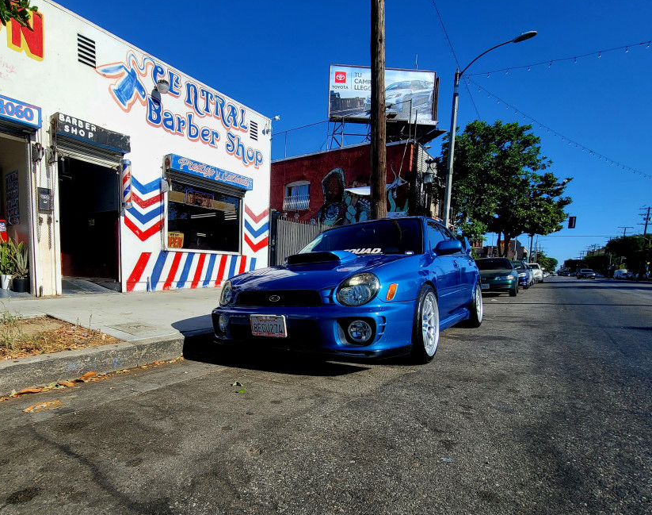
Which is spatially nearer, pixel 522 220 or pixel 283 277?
pixel 283 277

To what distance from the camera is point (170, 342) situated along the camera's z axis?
4039mm

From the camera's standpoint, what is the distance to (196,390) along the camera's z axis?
3007 millimetres

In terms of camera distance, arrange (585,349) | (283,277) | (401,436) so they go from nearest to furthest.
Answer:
1. (401,436)
2. (283,277)
3. (585,349)

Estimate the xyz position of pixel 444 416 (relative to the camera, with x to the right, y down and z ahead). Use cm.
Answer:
(77, 104, 251)

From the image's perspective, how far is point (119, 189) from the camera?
7724 mm

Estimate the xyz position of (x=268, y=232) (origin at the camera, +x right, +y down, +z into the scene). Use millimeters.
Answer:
(-1796, -756, 11794)

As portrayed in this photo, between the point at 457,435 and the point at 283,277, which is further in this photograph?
the point at 283,277

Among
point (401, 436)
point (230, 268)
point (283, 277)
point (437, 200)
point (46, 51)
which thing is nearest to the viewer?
point (401, 436)

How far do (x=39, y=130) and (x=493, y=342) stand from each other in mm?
7775

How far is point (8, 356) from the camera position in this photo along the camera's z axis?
3086 mm

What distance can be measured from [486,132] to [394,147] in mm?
6322

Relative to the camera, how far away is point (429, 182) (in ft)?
58.9

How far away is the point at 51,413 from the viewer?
2507 millimetres

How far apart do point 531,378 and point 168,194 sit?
790 centimetres

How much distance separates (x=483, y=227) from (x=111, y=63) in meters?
17.7

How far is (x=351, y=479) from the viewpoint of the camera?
1769mm

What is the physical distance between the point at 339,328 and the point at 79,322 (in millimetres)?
3395

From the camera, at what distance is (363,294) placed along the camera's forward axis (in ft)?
10.2

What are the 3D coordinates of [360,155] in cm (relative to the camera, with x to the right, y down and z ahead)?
(169, -514, 1944)

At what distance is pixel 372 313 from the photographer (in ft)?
9.87

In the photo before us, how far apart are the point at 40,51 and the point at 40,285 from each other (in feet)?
12.8

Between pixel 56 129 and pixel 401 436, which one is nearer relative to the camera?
pixel 401 436
